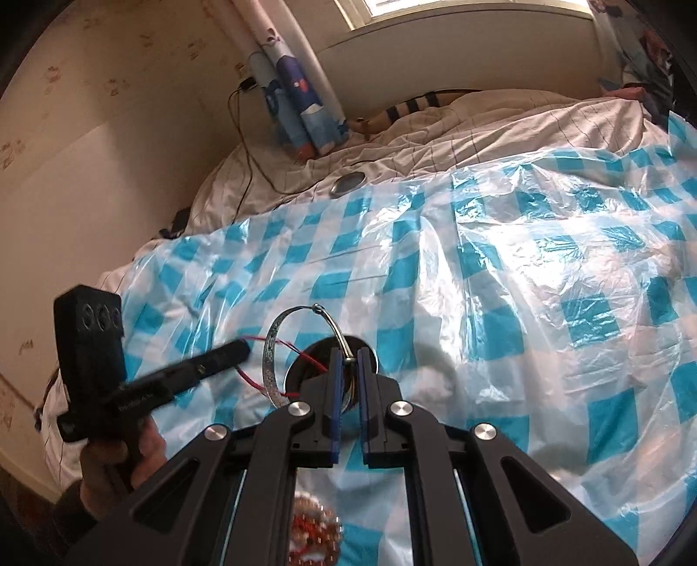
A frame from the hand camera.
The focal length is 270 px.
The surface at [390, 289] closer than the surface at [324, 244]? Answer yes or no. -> Yes
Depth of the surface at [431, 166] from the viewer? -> 558 mm
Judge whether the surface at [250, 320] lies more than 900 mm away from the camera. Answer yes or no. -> No
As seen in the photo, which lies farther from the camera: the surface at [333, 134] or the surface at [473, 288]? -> The surface at [333, 134]
